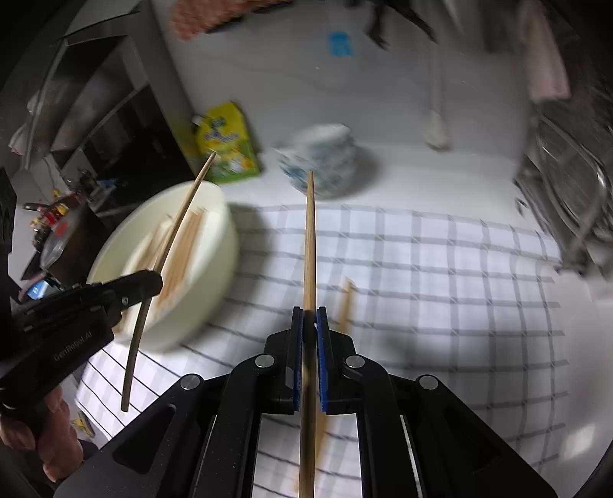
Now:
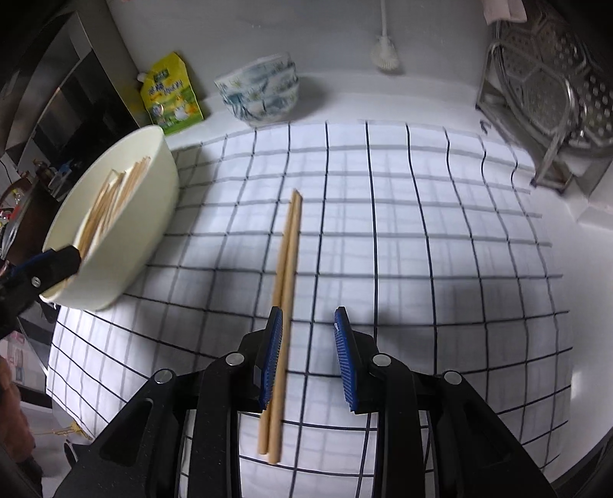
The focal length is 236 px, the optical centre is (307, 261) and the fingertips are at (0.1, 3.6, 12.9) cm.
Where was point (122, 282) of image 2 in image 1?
[180, 330]
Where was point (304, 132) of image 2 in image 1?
[356, 217]
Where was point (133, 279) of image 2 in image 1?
[190, 331]
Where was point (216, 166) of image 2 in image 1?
[272, 236]
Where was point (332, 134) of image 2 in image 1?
[382, 223]
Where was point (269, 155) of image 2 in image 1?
[324, 236]
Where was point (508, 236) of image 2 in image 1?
[525, 329]
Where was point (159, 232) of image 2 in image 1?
[219, 294]
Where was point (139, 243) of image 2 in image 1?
[201, 299]
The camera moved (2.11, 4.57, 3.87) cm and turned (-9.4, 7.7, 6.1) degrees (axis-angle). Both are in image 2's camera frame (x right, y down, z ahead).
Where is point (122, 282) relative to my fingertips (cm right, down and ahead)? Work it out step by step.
Same point in image 1: (180, 330)
Lens distortion: too large to triangulate
Estimated depth ≈ 19.3 cm
Right of the camera ≈ -19.8 cm
Down from the camera ≈ 2.2 cm
From the fingertips = (right, down, depth) - fingertips = (-19.8, 2.2, 19.3) - (0.1, 3.6, 12.9) = (-19.9, -1.4, 6.4) cm
If I closed now, would that point be between the fingertips? no
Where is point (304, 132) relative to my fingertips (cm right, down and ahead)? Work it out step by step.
Same point in image 1: (356, 217)
Lens distortion: too large to triangulate
Estimated depth ≈ 25.4 cm
Right of the camera ≈ -0.4 cm
Down from the camera ≈ -15.5 cm
From the fingertips = (right, down, depth) - fingertips = (-0.4, -15.5, 25.4) - (0.1, 3.6, 12.9) = (-0.5, -19.1, 12.5) cm
If I closed now, would that point be between the fingertips? no
